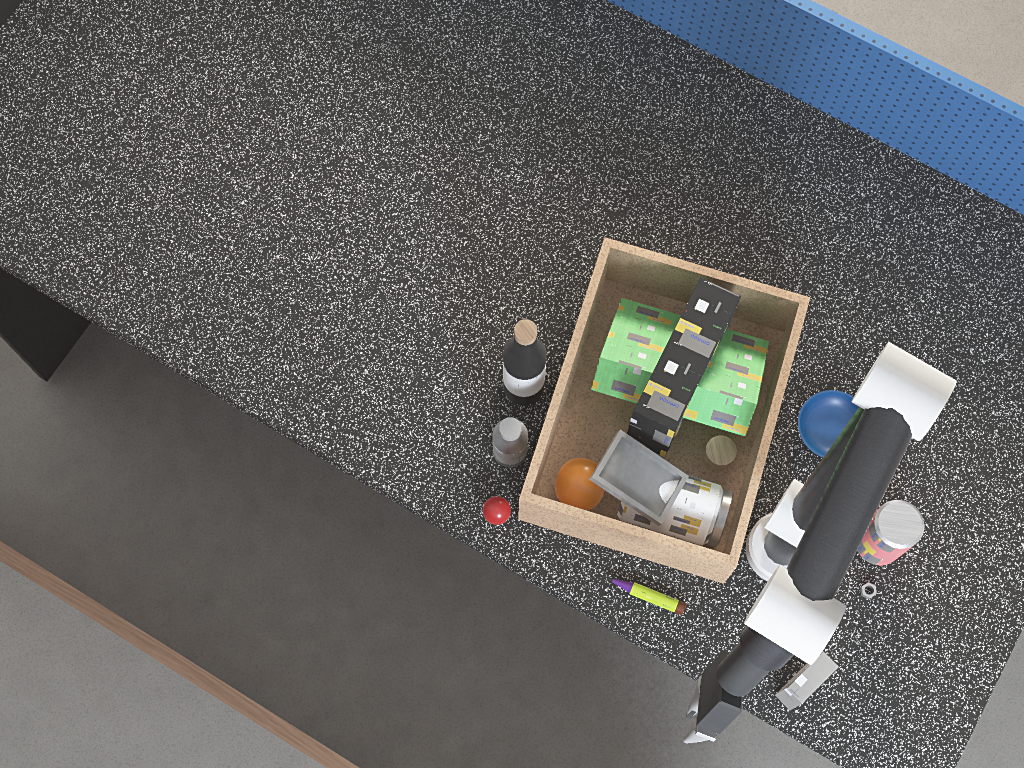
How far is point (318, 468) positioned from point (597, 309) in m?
1.056

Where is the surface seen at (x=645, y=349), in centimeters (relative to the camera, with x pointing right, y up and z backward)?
(18.5, 4.8, -200.9)

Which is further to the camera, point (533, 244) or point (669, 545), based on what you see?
point (533, 244)

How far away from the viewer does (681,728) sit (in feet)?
9.347

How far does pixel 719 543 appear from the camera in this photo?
203.4 centimetres

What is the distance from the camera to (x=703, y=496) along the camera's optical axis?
1967mm

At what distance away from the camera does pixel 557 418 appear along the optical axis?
2023 millimetres

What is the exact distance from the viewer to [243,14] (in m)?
2.304

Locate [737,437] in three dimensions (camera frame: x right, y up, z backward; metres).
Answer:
(0.324, -0.077, -2.083)

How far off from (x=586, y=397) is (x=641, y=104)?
0.489 meters

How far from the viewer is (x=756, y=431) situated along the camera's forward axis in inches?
82.13

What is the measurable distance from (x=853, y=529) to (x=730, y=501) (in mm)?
464

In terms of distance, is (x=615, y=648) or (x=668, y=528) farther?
(x=615, y=648)

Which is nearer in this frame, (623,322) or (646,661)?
(623,322)

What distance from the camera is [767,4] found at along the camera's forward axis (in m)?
2.094

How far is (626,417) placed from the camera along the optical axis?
2.092m

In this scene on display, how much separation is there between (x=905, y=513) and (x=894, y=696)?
257mm

